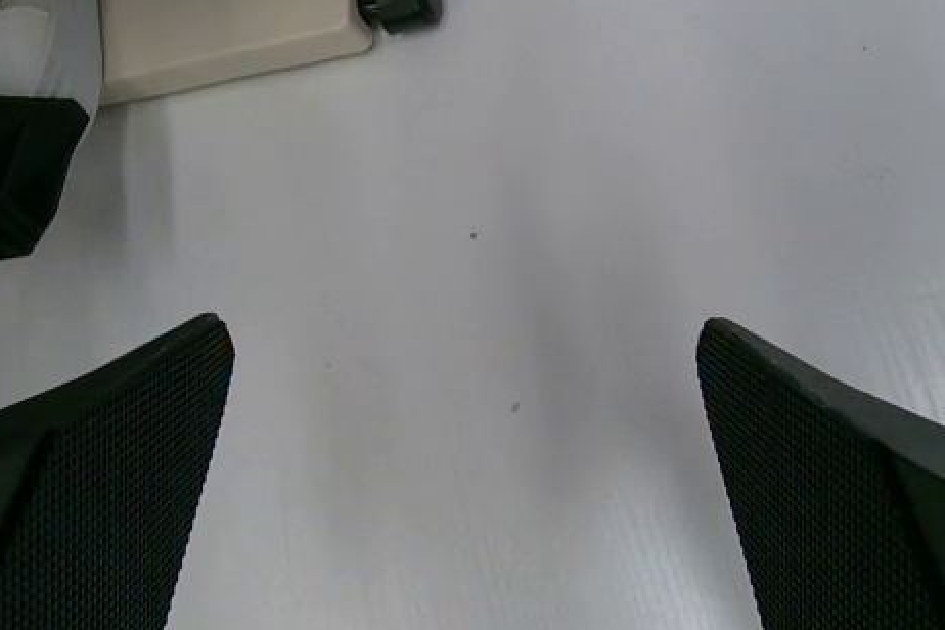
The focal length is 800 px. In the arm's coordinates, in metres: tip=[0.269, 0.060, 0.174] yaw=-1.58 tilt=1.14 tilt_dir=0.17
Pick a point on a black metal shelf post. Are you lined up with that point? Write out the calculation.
Black metal shelf post: at (403, 1)
Spot straight below the gripper: (627, 384)
Offset right in the picture ≈ -0.081 m
Offset up in the picture ≈ 0.159 m
Picture right, in the arm's axes = (cos(yaw), sin(yaw)) = (cos(-1.58), sin(-1.58)) = (-0.009, -1.000)
Picture up, in the arm's axes = (-sin(yaw), cos(yaw)) = (1.000, -0.009)
Move = offset right * picture right + offset up * picture up = -0.081 * (-0.009, -1.000) + 0.159 * (1.000, -0.009) = (0.160, 0.080) m
New position = tip + move = (0.269, 0.060) + (0.160, 0.080) = (0.429, 0.140) m
Length of the move = sqrt(0.160^2 + 0.080^2) = 0.179 m
Lined up (within 0.02 m)? 0.179 >= 0.02, so no
